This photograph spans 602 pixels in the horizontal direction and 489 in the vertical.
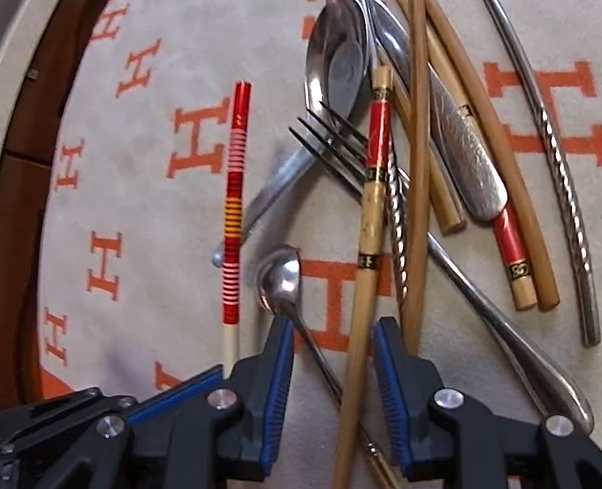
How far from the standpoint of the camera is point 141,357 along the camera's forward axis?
199 millimetres

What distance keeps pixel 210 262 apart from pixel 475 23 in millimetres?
163

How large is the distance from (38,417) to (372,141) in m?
0.178

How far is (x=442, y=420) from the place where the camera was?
7.2 centimetres

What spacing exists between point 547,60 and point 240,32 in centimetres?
16.5

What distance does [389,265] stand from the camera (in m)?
0.134

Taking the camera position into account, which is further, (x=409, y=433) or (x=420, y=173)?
(x=420, y=173)

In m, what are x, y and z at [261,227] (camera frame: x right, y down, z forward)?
(-0.018, -0.007, 0.165)

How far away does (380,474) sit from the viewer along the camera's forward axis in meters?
0.122

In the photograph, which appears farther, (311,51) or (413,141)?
(311,51)

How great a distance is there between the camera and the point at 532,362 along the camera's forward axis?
102 millimetres

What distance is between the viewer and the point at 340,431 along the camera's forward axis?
127mm

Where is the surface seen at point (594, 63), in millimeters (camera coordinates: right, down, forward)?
(112, -70, 98)

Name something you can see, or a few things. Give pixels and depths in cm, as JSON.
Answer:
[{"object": "blanket", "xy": [185, 188], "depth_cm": 19.4}, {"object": "twisted metal chopstick", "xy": [546, 127], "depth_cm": 10.5}]

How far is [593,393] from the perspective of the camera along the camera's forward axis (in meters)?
0.090

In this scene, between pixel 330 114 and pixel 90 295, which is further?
pixel 90 295

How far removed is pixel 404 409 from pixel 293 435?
0.281 ft

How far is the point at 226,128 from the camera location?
0.184 metres
